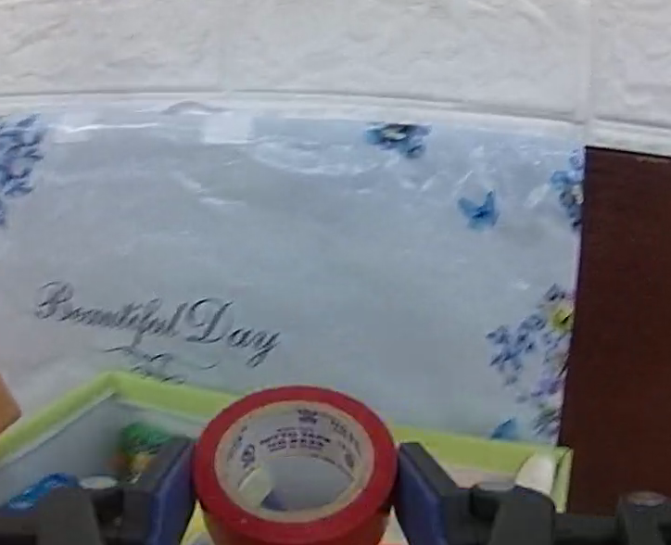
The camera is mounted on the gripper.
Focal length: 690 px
- Of the point at (140, 530) and the point at (41, 31), which is a longer way from the camera?
A) the point at (140, 530) B) the point at (41, 31)
- B)
- What's the distance to the point at (614, 124) from the camera position?
A) 20.4 cm B) 32.4 cm
- B)
- The point at (301, 283) from the point at (614, 124), distance?
A) 18.3 cm B) 35.6 cm
- A)
- What distance separates the point at (433, 259) from the point at (140, 530)?
A) 3.5 cm B) 6.9 cm C) 13.4 cm D) 26.2 cm
- D)
